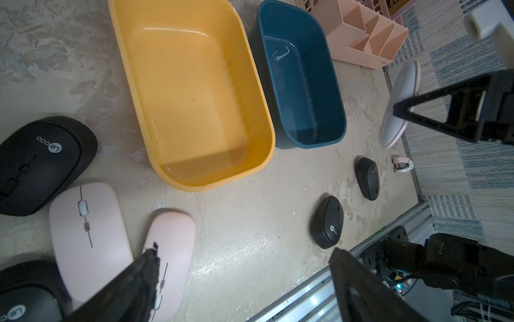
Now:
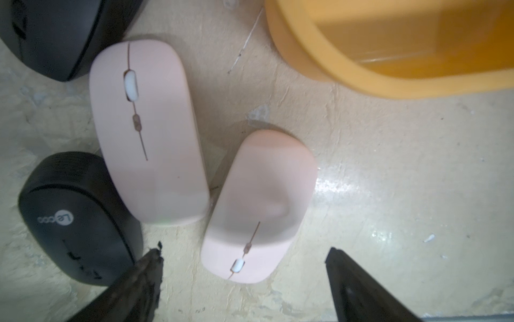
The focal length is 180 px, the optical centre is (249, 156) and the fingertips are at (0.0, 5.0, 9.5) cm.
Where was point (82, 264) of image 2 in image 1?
out of view
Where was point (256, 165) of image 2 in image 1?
[162, 232]
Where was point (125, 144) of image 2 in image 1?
[77, 240]
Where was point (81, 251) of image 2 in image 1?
out of view
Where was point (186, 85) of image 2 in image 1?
[116, 200]
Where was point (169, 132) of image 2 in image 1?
[107, 227]
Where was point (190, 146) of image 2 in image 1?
[120, 232]
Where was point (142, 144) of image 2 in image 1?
[89, 238]
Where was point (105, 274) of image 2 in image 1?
out of view
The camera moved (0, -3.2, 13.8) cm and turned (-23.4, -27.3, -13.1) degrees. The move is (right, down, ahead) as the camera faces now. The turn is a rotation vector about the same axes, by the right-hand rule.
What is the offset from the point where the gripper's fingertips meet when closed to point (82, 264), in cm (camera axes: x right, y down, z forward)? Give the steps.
Match in image 1: out of view, so can't triangulate
Estimated depth ≈ 11.5 cm
Right of the camera ≈ -10.7 cm
Down from the camera ≈ 6.5 cm
Offset = (right, down, depth) - fingertips = (-10.7, 6.5, 11.5) - (0.0, 5.0, 9.5) = (-10.7, 1.5, 2.0) cm
Between the fingers? no
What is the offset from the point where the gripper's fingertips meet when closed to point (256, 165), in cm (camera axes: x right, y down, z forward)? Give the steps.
Match in image 1: (162, 232)
Lens distortion: small, but non-square pixels can throw off triangulation
Estimated depth ≈ 11.6 cm
Right of the camera = (x - centre x) × depth / focal length = (256 - 249) × 11.6 / 180 = 0.5 cm
Down from the camera = (y - centre y) × depth / focal length = (165 - 156) × 11.6 / 180 = 0.6 cm
Offset = (right, down, depth) - fingertips = (0.5, 0.6, 11.6) - (0.0, 5.0, 9.5) = (0.5, -4.4, 2.1) cm
Between the fingers? no
